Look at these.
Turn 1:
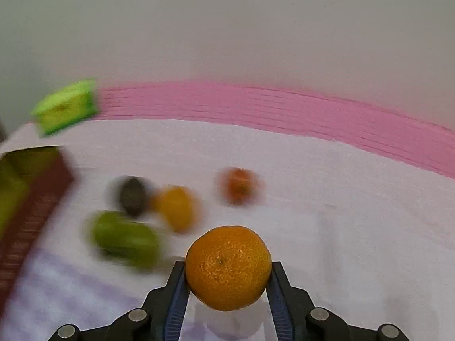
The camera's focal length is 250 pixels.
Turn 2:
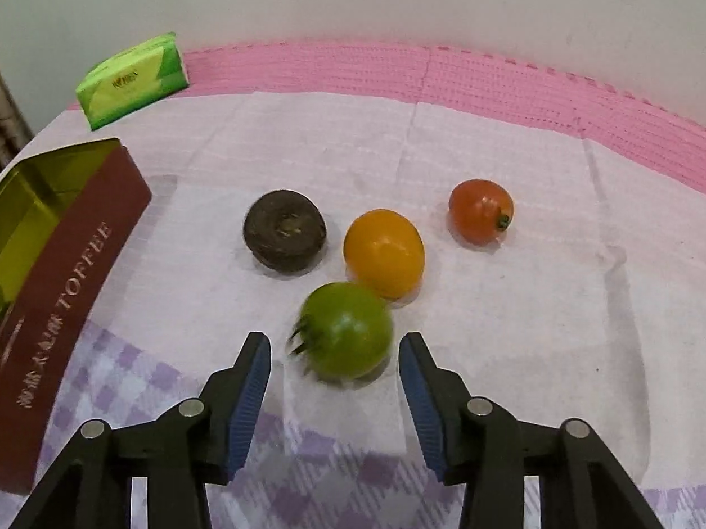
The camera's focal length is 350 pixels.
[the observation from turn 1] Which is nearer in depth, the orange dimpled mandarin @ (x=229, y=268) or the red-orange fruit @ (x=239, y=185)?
The orange dimpled mandarin.

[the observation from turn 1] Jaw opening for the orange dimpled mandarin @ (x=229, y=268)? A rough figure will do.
Approximately 4 centimeters.

